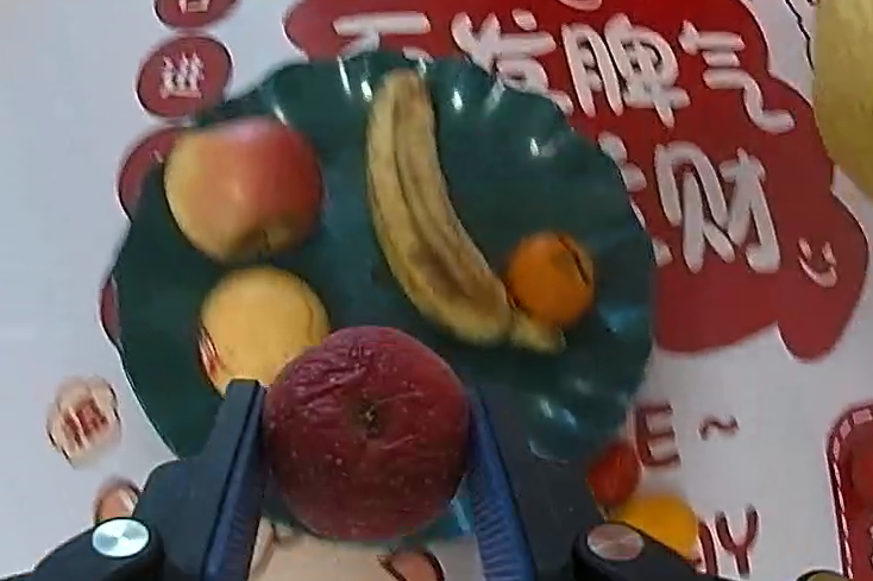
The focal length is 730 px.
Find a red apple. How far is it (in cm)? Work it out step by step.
Pixel: (243, 183)
Opposite edges: (169, 204), (320, 173)
Apparent span = sqrt((320 - 169)^2 + (204 - 173)^2) = 154 px
Physical span: about 6.6 cm
Distance = focal length * physical span / apparent span = 730 * 6.6 / 154 = 31.3 cm
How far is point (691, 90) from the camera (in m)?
0.397
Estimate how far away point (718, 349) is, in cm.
31.9
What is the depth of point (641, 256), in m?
0.317
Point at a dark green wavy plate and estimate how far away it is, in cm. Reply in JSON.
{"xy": [521, 172], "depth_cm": 35.3}
